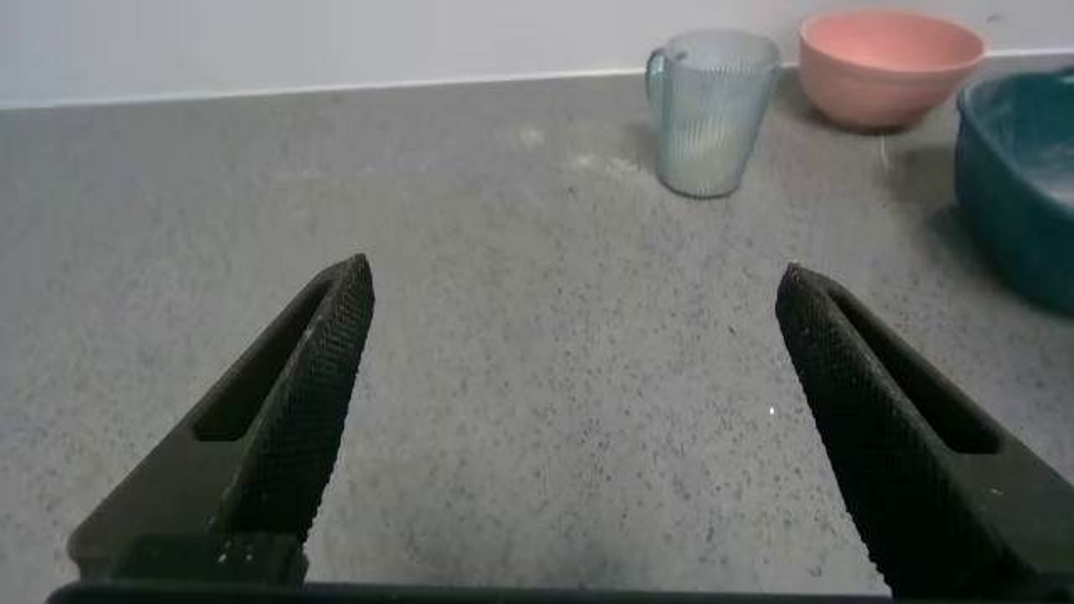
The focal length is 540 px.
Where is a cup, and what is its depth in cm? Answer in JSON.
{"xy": [710, 109], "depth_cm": 39.3}
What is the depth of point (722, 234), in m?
0.415
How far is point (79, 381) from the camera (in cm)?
34.7
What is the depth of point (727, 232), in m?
0.416
